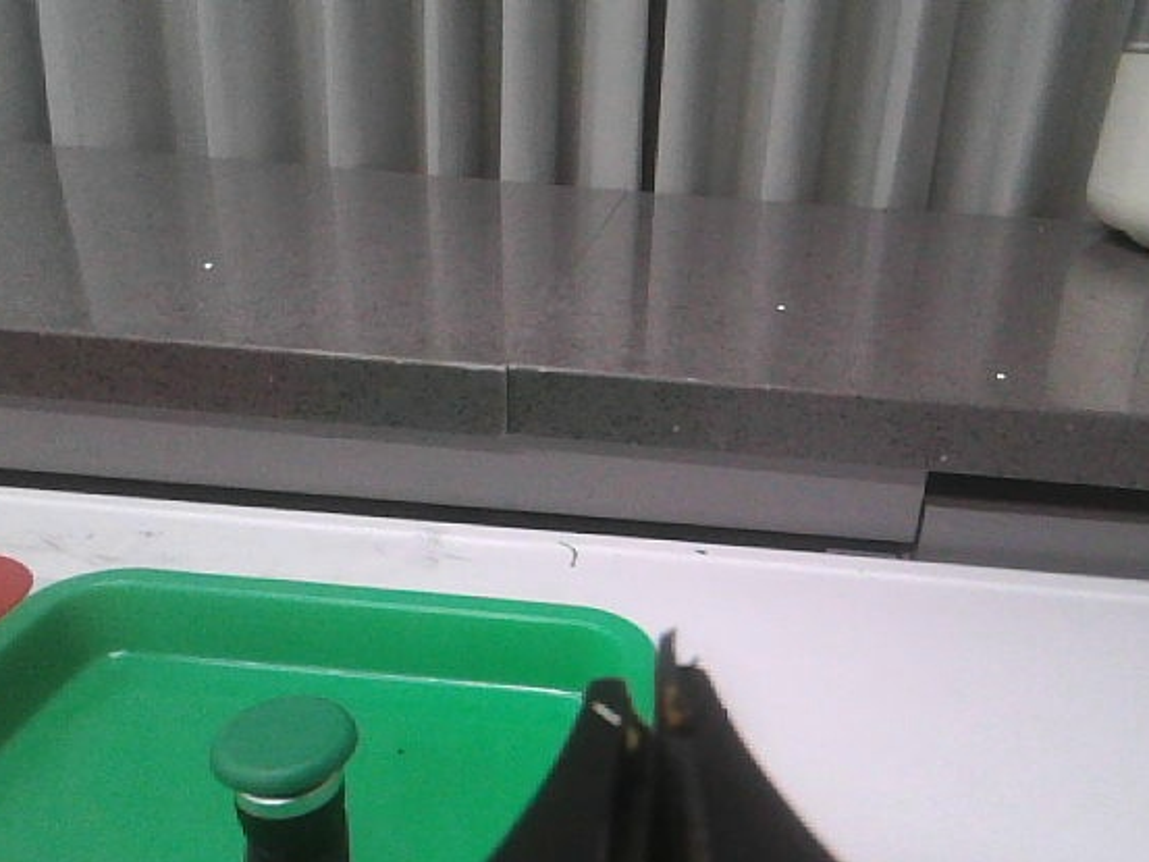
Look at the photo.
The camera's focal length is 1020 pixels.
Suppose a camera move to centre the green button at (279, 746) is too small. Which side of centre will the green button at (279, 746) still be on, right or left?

left

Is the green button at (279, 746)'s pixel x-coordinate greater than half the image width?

no

